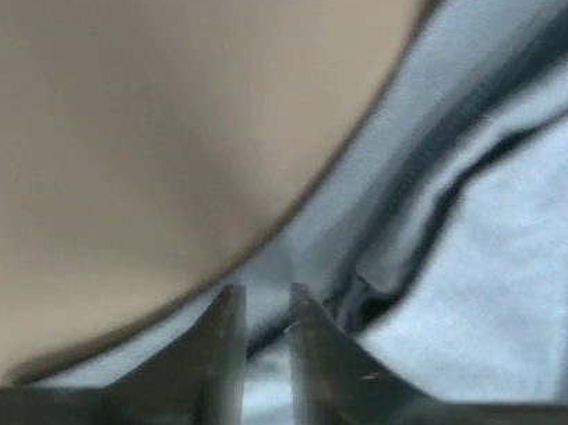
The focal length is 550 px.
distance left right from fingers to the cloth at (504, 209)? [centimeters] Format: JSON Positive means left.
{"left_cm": -6.4}
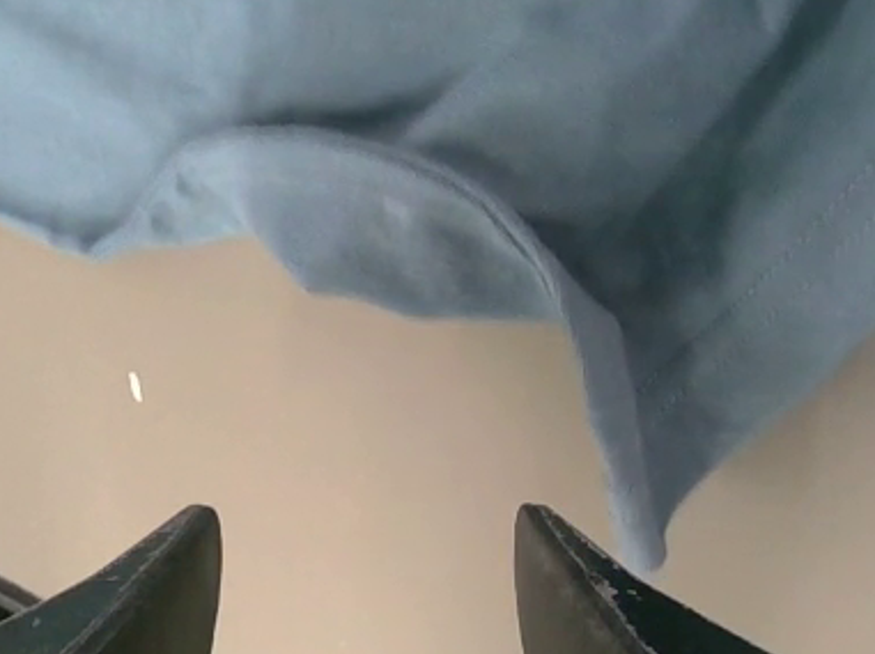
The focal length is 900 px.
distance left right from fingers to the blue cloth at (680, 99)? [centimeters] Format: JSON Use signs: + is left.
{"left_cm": -5.5}
